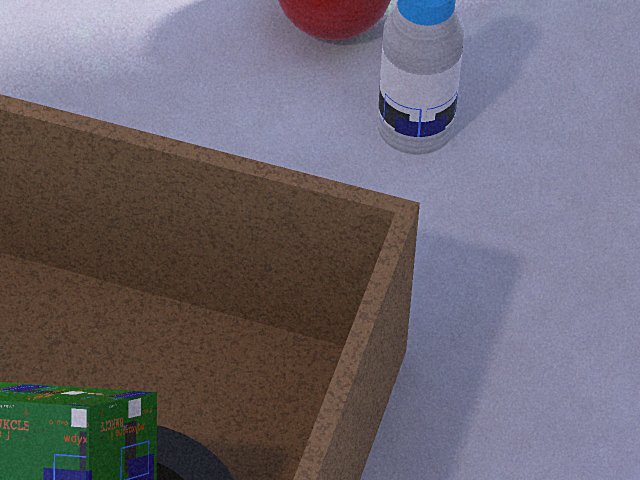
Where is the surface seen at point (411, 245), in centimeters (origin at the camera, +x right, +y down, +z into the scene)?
(4.3, 0.3, 97.1)

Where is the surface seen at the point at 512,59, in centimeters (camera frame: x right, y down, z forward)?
(11.0, -10.3, 118.3)

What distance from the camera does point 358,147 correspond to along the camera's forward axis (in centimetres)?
114.0

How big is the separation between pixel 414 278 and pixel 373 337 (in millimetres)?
163

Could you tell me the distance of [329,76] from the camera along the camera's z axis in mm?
1172

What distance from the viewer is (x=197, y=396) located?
103.2cm

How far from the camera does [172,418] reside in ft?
3.360

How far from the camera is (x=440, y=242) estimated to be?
1.100 metres

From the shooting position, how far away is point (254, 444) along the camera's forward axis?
1016 millimetres

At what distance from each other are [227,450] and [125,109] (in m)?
0.233

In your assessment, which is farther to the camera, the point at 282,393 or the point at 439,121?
the point at 439,121

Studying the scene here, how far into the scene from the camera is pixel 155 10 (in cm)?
120.1

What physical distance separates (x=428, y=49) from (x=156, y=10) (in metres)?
0.199

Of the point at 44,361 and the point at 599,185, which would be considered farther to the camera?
the point at 599,185

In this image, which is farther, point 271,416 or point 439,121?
point 439,121

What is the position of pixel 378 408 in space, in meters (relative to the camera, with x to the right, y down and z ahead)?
(0.028, 0.082, 1.007)

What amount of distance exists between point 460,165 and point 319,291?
0.150m

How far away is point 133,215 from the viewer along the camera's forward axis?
1023 mm

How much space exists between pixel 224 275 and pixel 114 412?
208mm

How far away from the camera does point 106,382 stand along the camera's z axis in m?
1.036

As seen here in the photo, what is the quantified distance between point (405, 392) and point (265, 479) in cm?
8.8
